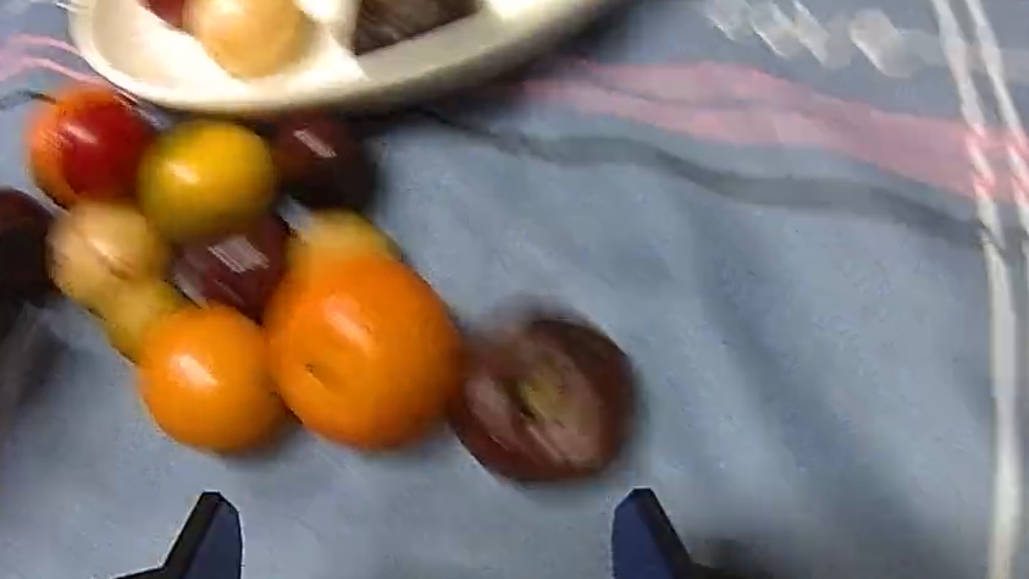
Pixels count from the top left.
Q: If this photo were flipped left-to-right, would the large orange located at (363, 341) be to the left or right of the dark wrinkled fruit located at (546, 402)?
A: Right.
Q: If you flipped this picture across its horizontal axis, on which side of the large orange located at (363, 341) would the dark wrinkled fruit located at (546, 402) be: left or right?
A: Right.
